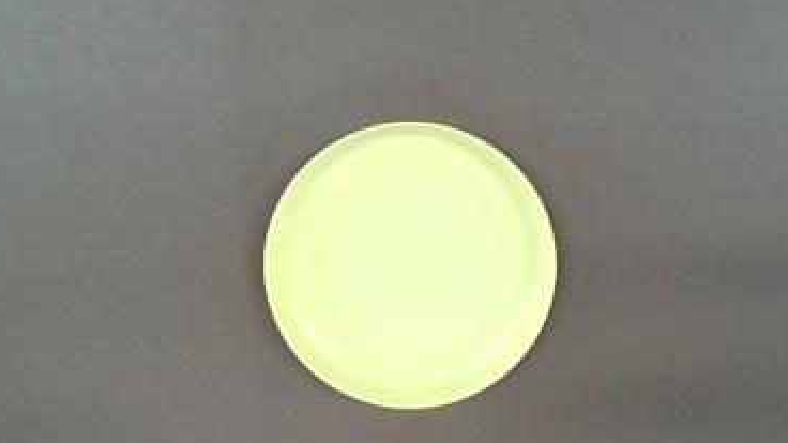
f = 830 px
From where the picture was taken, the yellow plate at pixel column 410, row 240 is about 54cm away.
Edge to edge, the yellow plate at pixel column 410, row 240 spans 19cm.
